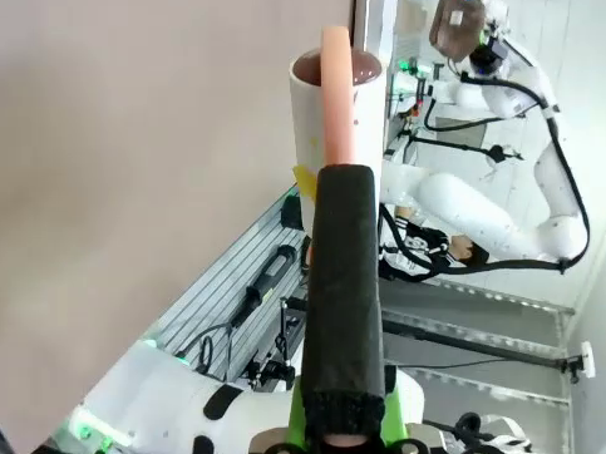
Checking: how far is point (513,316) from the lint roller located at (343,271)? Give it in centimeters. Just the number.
450.3
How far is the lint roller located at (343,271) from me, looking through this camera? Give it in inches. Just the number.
4.7
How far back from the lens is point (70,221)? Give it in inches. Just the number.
11.1
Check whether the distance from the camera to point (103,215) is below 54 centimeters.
yes
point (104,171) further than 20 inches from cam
no
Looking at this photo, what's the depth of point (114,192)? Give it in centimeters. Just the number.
31.9
